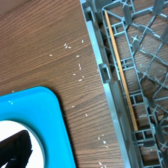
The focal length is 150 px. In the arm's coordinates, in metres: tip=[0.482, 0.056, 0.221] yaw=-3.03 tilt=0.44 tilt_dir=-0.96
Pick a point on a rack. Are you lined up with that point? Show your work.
Rack: at (164, 55)
Where the gripper would land: (126, 96)
Gap right in the picture ~ 0.071 m
Gap up in the picture ~ 0.078 m
Picture right, in the arm's axes = (cos(yaw), sin(yaw)) = (cos(-3.03), sin(-3.03)) = (-0.994, -0.111)
Picture up, in the arm's axes = (-sin(yaw), cos(yaw)) = (0.111, -0.994)
Move = gap right * picture right + gap up * picture up = 0.071 * (-0.994, -0.111) + 0.078 * (0.111, -0.994) = (-0.062, -0.085) m
Goal = tip + move = (0.482, 0.056) + (-0.062, -0.085) = (0.420, -0.029) m
Length of the move = sqrt((-0.062)**2 + (-0.085)**2) = 0.105 m
Lined up (within 0.02 m)? 0.105 >= 0.02, so no
